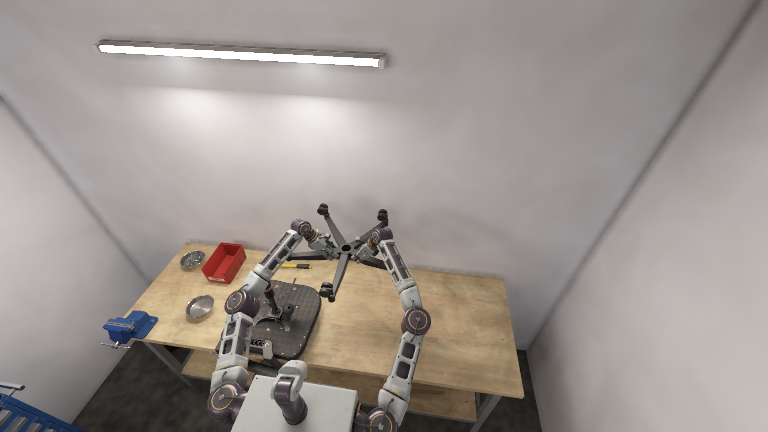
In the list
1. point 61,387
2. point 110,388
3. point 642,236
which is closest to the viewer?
point 642,236

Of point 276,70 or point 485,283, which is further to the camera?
point 485,283

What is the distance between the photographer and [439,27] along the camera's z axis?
3.794ft

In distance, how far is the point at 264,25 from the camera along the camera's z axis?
1.235 meters

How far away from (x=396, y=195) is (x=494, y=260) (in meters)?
0.755

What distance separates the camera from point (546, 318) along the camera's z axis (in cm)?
223.8

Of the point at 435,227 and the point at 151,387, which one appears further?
the point at 151,387

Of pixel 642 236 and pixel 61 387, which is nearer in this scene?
pixel 642 236

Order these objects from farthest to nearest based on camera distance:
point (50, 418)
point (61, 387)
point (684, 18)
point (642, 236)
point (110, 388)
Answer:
point (110, 388) → point (61, 387) → point (50, 418) → point (642, 236) → point (684, 18)

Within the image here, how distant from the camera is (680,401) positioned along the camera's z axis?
1.120m

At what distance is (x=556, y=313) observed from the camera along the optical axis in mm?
2105

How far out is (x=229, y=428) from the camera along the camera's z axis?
7.017 ft

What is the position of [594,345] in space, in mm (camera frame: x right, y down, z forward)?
(1111, 683, 1654)

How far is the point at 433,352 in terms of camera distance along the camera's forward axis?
65.08 inches

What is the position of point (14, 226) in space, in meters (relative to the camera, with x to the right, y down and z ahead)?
(-2.050, 0.058, 1.739)

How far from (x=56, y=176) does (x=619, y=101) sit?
3.016 meters

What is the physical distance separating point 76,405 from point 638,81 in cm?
372.3

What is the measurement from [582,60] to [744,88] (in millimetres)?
478

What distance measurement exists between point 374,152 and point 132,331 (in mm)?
1609

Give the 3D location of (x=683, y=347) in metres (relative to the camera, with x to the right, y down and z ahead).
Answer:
(1.079, 0.474, 1.130)

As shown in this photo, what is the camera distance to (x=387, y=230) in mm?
1387

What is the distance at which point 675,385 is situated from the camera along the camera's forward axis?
1.147m

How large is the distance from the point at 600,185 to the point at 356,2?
1.339 metres
